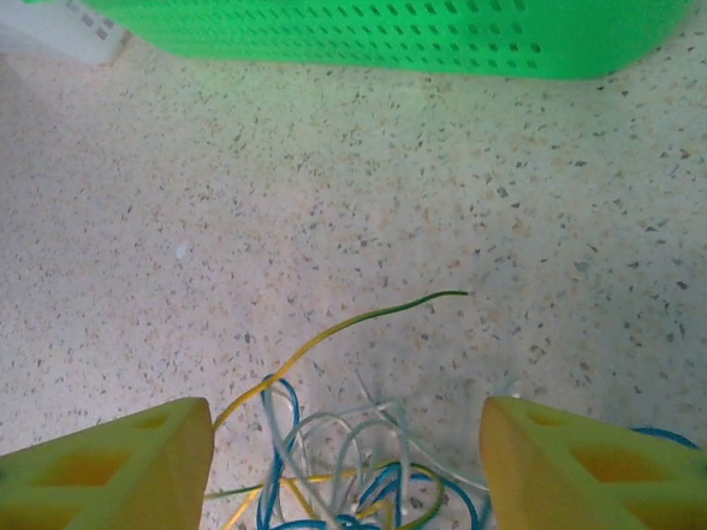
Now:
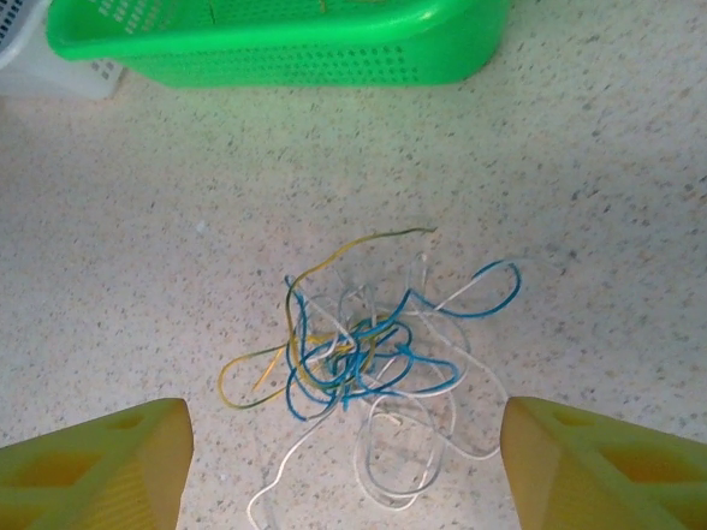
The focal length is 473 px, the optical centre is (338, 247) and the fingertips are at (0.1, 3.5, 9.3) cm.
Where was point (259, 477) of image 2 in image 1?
out of view
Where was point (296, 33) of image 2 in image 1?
out of view
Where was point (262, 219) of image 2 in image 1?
[264, 256]
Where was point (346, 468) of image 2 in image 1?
out of view
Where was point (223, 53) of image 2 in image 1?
[226, 0]
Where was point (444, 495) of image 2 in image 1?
out of view
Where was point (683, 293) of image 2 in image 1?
out of view
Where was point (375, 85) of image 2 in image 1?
[456, 72]
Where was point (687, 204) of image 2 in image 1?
out of view
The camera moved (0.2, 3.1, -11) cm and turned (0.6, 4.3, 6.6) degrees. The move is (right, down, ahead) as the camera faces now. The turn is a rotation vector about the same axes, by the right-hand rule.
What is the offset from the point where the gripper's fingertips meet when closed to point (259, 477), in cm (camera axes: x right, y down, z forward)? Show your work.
Match in image 1: out of view, so can't triangulate
Estimated depth ≈ 26.7 cm
Right of the camera = (x − centre x) × depth ÷ focal length = (259 − 338) × 26.7 ÷ 473 = -4.5 cm
Down from the camera = (y − centre y) × depth ÷ focal length = (477 − 247) × 26.7 ÷ 473 = 13.0 cm
From the fingertips = (right, down, depth) − fingertips = (-4.5, 13.0, 26.7) − (0.1, 3.5, 9.3) = (-4.6, 9.5, 17.4) cm
Between the fingers? no
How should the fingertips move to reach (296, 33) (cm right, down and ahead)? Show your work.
Match in image 1: out of view, so can't triangulate
Estimated depth ≈ 23.1 cm
Right of the camera ≈ -2.1 cm
Down from the camera ≈ -10.6 cm
From the fingertips = (right, down, depth) − fingertips = (-2.1, -10.6, 23.1) − (0.1, 3.5, 9.3) = (-2.2, -14.1, 13.8) cm
Between the fingers? no
